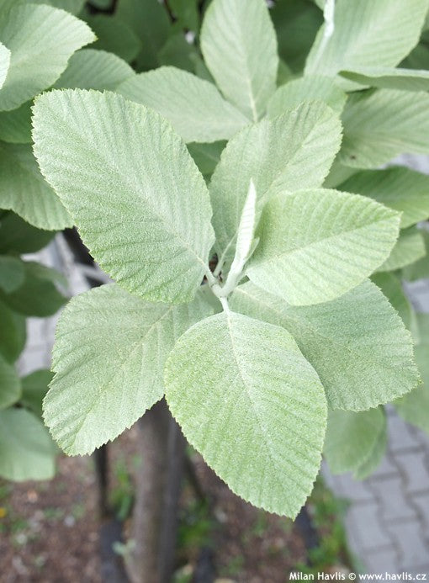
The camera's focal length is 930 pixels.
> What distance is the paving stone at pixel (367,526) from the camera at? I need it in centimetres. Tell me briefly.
Approximately 282.6 centimetres.
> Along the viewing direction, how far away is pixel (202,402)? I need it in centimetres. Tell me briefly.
102.9 centimetres or so.
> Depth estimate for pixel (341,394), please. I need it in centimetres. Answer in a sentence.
That's 106.6 centimetres.
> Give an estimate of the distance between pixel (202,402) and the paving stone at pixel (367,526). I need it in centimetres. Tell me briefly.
approx 195.1 centimetres
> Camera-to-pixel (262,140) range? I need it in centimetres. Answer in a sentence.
Pixel (262,140) sits about 109.7 centimetres away.
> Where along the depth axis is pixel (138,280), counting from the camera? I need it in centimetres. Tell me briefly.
Depth: 104.1 centimetres.
